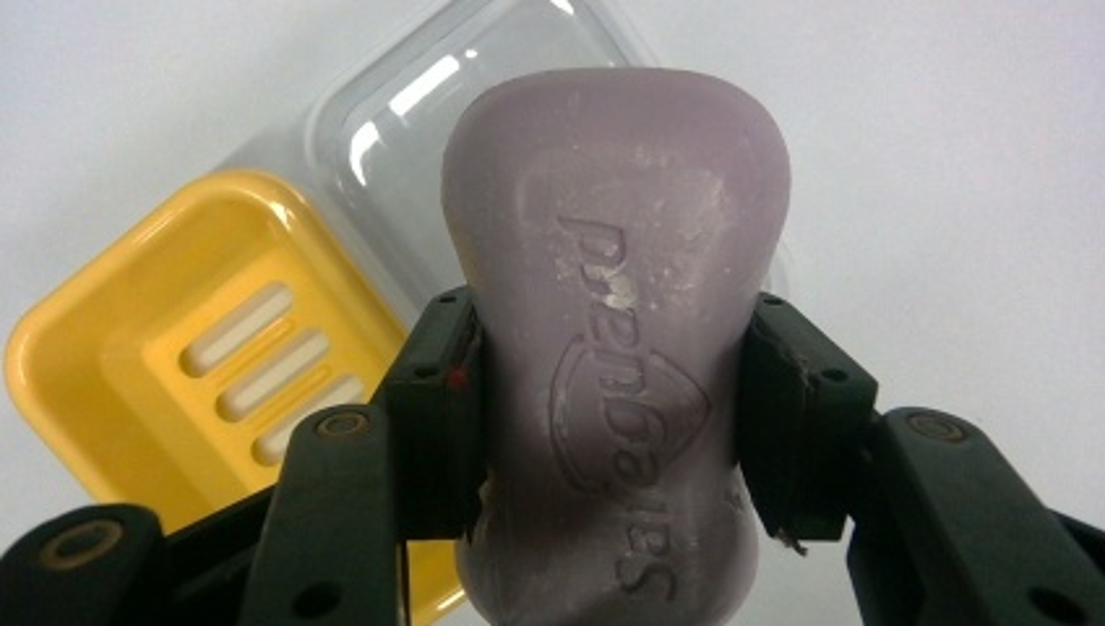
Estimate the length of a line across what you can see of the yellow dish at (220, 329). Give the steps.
Actual span ≈ 8.9 cm
Edges: (68, 462), (336, 247)
Span in pixels = √((336 − 68)² + (462 − 247)²) = 344 px
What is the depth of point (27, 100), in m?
0.172
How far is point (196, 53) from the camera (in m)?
0.170
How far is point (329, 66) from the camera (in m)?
0.170
